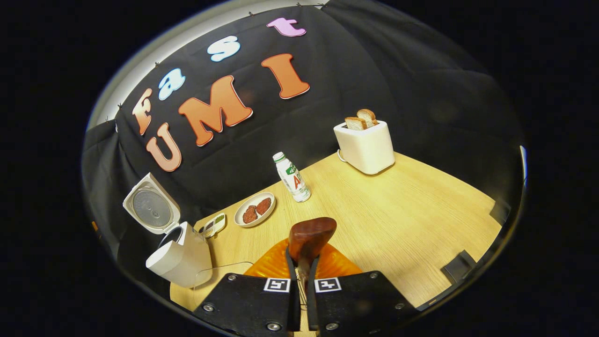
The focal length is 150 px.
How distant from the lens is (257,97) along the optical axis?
61.1 centimetres

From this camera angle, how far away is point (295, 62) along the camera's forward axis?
0.555 meters

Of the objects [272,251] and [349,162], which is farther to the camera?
[349,162]

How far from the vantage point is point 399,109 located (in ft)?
2.140

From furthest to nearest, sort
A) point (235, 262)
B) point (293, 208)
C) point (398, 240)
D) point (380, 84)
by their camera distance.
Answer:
point (380, 84) > point (293, 208) > point (235, 262) > point (398, 240)

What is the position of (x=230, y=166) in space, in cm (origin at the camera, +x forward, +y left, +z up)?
(73.9, 37.3, 3.0)

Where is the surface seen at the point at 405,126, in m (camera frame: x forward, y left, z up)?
(0.689, -0.609, 0.303)

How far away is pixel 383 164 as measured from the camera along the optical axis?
402mm

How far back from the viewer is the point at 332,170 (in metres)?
0.597

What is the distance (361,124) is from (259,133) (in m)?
0.486

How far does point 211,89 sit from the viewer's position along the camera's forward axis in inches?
21.33

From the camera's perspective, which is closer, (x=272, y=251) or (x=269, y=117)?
(x=272, y=251)

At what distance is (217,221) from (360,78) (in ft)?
3.671

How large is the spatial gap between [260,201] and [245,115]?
45.7cm

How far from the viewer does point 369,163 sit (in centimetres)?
40.4

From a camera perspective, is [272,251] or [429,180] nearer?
[272,251]

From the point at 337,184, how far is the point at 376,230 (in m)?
0.248

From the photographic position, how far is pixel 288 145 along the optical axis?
0.737 metres

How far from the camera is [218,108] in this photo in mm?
596

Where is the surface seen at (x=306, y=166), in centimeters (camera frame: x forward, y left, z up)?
(79.6, -3.2, 3.3)

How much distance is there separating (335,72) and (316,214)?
747 millimetres

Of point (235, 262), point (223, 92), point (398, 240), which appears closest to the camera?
point (398, 240)

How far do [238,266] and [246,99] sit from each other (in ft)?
2.469
